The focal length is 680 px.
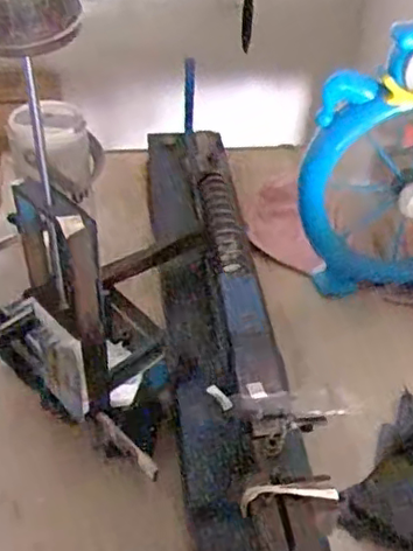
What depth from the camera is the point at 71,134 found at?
721 millimetres

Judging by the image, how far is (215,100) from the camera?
4.538ft

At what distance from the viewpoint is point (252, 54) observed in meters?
1.30

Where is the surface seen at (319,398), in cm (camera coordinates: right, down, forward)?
(7.5, 8.2, 45.0)

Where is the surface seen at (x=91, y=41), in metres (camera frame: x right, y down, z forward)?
(-0.207, -0.424, 1.235)

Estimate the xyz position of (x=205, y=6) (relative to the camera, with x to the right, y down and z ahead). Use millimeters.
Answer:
(0, -472, 1183)

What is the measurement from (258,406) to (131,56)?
0.97m

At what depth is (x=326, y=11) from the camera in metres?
1.19

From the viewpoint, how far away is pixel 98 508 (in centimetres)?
60.2

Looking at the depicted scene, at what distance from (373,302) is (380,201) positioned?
0.377 feet

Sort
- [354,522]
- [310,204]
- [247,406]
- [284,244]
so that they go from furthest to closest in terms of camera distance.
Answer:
[284,244]
[310,204]
[354,522]
[247,406]

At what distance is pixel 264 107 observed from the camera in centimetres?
140.4

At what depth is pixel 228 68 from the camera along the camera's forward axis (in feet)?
4.33

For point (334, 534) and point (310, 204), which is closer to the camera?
point (334, 534)

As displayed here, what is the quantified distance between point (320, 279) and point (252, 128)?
740mm

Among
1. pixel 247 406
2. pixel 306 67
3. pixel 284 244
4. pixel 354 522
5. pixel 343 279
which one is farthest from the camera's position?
pixel 306 67

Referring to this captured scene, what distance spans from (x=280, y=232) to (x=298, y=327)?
0.532 ft

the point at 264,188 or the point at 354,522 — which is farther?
the point at 264,188

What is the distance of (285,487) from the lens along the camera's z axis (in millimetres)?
406

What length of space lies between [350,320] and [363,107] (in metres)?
0.24

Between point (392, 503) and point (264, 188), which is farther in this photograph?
point (264, 188)

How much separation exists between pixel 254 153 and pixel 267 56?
1.319ft

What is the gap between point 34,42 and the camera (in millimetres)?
325
